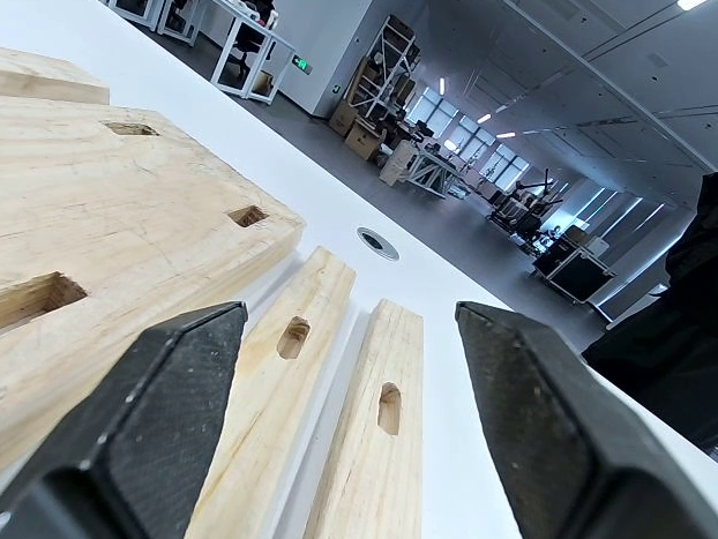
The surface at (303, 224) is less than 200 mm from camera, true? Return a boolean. false
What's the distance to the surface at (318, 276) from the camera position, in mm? 215
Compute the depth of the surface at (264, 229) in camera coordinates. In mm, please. 215
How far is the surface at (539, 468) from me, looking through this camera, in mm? 60
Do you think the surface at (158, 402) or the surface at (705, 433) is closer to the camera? surface at (158, 402)
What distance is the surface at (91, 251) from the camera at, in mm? 124
